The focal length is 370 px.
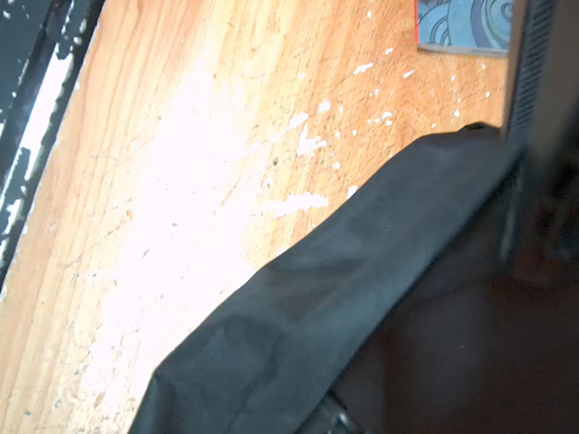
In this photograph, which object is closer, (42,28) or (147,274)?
(147,274)

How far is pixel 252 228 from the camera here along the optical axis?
19.7 cm

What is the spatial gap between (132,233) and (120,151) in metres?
0.041

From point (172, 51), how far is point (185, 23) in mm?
17

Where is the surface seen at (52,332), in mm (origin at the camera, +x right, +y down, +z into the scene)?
(-109, 52, 191)

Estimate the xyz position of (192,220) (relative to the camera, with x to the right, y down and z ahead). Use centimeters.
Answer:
(-4.8, 0.3, 19.9)

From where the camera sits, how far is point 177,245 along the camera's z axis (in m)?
0.197

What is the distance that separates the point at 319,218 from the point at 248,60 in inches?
3.62

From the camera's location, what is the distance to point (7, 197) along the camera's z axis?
208 mm

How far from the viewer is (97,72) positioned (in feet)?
0.709

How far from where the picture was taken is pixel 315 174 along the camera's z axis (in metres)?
0.201

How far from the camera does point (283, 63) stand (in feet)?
0.701

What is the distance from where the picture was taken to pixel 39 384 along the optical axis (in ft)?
0.614

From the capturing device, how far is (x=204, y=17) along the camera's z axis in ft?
0.723

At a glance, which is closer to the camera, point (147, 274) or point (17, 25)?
point (147, 274)

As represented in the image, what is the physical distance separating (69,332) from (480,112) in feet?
0.794

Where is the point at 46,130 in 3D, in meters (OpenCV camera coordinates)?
(-0.120, -0.040, 0.213)

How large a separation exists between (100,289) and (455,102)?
212mm

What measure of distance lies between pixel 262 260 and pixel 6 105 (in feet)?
0.490

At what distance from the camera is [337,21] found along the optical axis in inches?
8.55
